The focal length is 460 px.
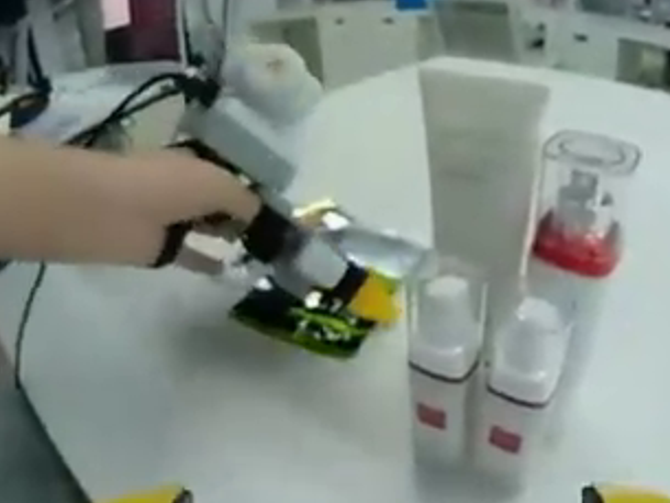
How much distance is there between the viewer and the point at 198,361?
1.094ft

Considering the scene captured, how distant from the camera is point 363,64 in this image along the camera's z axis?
2.805m

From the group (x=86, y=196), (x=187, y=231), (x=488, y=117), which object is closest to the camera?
(x=488, y=117)

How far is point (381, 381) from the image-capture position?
0.294m

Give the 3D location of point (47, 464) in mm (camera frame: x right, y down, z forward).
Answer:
(-217, 148, 269)

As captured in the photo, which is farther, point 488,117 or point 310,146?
point 310,146

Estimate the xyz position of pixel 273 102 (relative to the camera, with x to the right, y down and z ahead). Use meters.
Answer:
(-0.036, -0.085, 0.254)

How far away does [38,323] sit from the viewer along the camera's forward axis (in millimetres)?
405

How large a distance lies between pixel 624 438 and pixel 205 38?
736mm

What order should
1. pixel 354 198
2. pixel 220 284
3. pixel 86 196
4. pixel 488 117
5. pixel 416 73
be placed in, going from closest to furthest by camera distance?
pixel 488 117
pixel 86 196
pixel 220 284
pixel 354 198
pixel 416 73

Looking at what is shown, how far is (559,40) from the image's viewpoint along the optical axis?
2.022 m

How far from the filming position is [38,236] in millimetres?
204

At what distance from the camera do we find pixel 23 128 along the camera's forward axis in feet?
2.235

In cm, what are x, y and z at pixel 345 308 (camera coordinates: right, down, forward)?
(0.8, 4.1, 33.5)

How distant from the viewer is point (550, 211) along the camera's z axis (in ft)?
0.579

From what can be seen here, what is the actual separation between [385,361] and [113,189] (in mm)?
203

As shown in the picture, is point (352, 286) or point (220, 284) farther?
point (220, 284)

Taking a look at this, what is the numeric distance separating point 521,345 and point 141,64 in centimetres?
79.2

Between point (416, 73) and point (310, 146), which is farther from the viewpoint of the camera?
point (416, 73)

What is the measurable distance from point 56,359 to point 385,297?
0.296 metres

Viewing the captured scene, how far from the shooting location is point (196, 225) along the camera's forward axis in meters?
0.296

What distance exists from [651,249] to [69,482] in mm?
523

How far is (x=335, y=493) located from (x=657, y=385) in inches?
8.64
